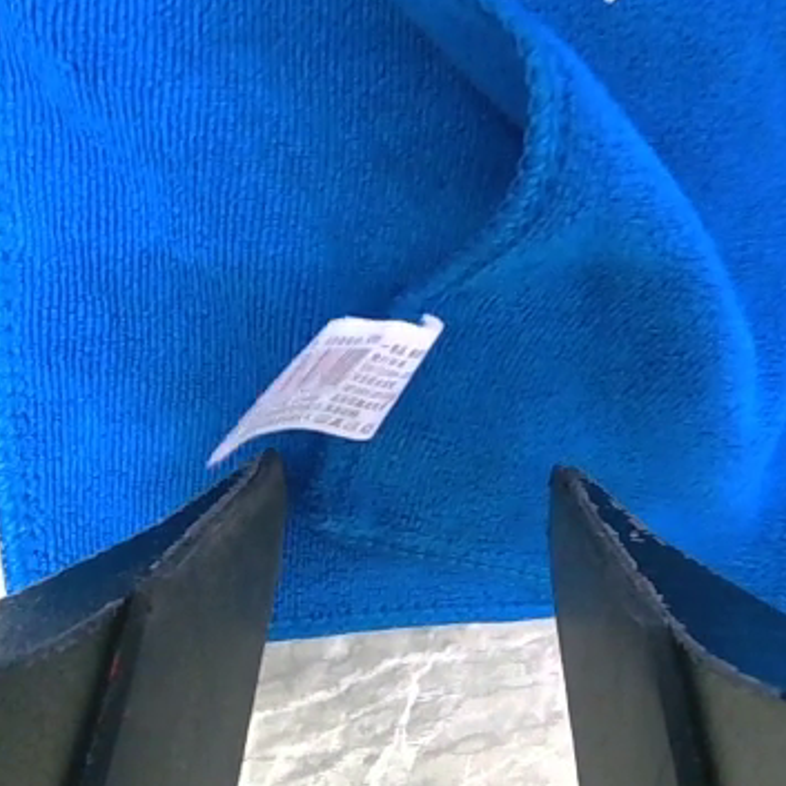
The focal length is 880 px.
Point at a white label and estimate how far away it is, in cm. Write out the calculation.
Pixel: (330, 384)
Edge pixels: (291, 364), (373, 436)
Span in the image = √((373 − 291)² + (436 − 364)²) = 109 px
Actual span ≈ 1.8 cm
Distance from the camera = focal length × actual span / span in the image = 880 × 1.8 / 109 = 14.5 cm
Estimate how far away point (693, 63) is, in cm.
14.2
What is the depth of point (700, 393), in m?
0.153
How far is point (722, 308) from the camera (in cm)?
14.5
